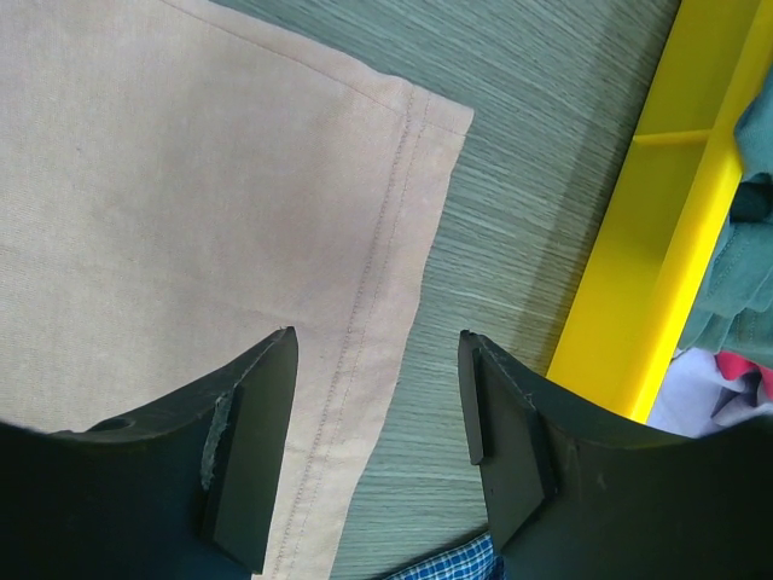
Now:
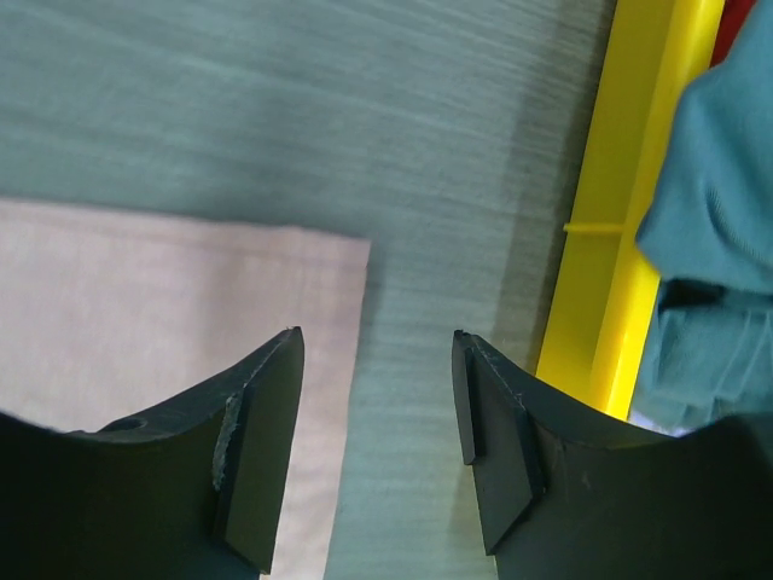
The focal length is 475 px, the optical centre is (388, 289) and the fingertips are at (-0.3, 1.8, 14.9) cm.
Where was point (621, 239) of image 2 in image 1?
[707, 141]
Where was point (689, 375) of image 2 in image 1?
[727, 283]
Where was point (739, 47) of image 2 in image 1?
out of view
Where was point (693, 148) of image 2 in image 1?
out of view
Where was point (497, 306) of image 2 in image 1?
[558, 207]
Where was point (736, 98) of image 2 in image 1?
out of view
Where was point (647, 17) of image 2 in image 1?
out of view
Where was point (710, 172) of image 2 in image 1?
out of view
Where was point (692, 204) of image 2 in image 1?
out of view
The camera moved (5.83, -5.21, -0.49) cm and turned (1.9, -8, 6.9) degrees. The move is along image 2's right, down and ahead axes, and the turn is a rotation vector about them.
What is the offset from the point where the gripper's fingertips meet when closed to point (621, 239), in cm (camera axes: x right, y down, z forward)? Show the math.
Same point in image 1: (707, 141)
Lens distortion: small
With the camera's turn undone = (707, 141) rotated by (-1.9, 8, -6.9) degrees = (787, 98)
Parallax in x = 787 − 621 = 166 px
Pixels from centre = 787 − 388 = 399 px
Depth = (focal length × move right − pixels from centre × move ahead) ÷ parallax = (475 × 5.83 − 399 × (-0.49)) ÷ 166 = (2769.25 − (-195.51)) ÷ 166 = 2964.76 ÷ 166 = 17.9 cm
Right of the camera = (x − centre x) × depth ÷ focal length = (621 − 388) × 17.9 ÷ 475 = 8.8 cm
Down from the camera = (y − centre y) × depth ÷ focal length = (239 − 289) × 17.9 ÷ 475 = -1.9 cm
From the fingertips = (right, down, depth) − fingertips = (8.8, -1.9, 17.9) − (-0.3, 1.8, 14.9) = (9.1, -3.7, 3.0) cm
Between the fingers? no
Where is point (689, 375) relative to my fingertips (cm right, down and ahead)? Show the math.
Same point in image 1: (727, 283)
Lens distortion: small
With the camera's turn undone = (727, 283) rotated by (-1.9, 8, -6.9) degrees = (835, 249)
Parallax in x = 835 − 689 = 146 px
Pixels from centre = 835 − 388 = 447 px
Depth = (focal length × move right − pixels from centre × move ahead) ÷ parallax = (475 × 5.83 − 447 × (-0.49)) ÷ 146 = (2769.25 − (-219.03)) ÷ 146 = 2988.28 ÷ 146 = 20.5 cm
Right of the camera ≈ 13.2 cm
Down from the camera ≈ 3.7 cm
From the fingertips = (right, down, depth) − fingertips = (13.2, 3.7, 20.5) − (-0.3, 1.8, 14.9) = (13.5, 1.9, 5.6) cm
Between the fingers? no
